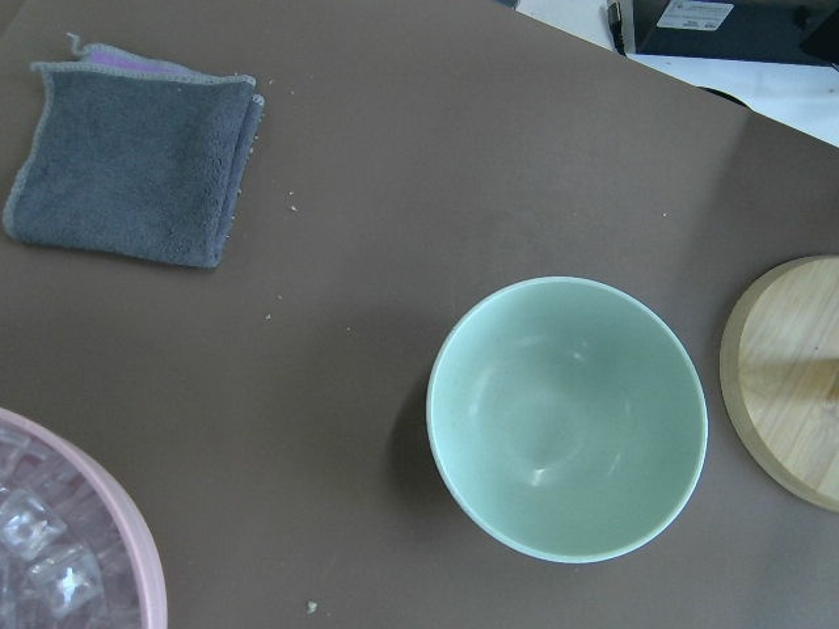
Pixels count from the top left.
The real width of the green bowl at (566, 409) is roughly 13.3cm.
